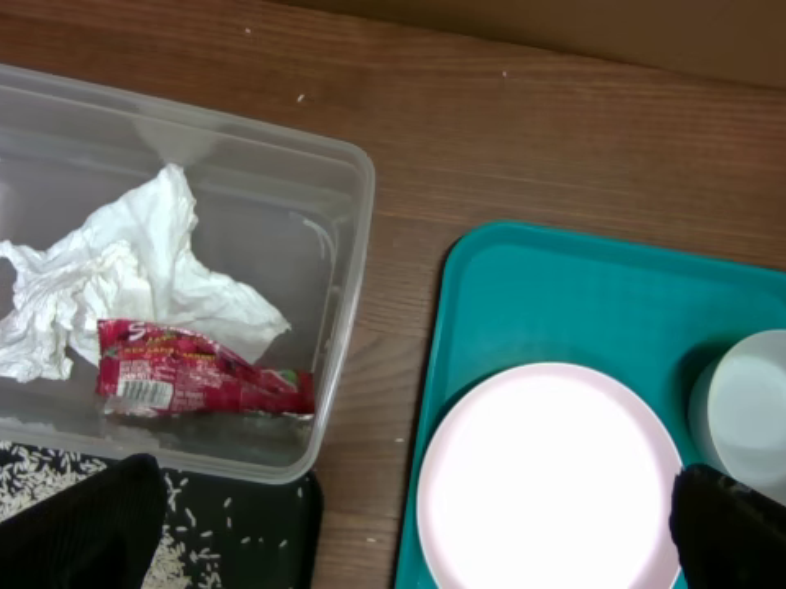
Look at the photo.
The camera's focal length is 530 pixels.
Under 100 cm from my fingertips to the cup?
A) Yes
B) No
A
How far does the hand have to reach forward to get level with the red-and-white wrapper?
A) 20.2 cm
B) 70.2 cm
C) 46.3 cm
D) 30.6 cm
A
sideways move needed to align with the red-and-white wrapper?
A) right: 15.5 cm
B) left: 15.5 cm
B
Relative to my fingertips, how far to the side is the white plate located at <552, 460>?
A) left: 9.3 cm
B) right: 9.3 cm
B
Quick check: fingertips to the white plate located at <552, 460>, along the approach axis, how far?
A) 21.3 cm
B) 34.1 cm
A
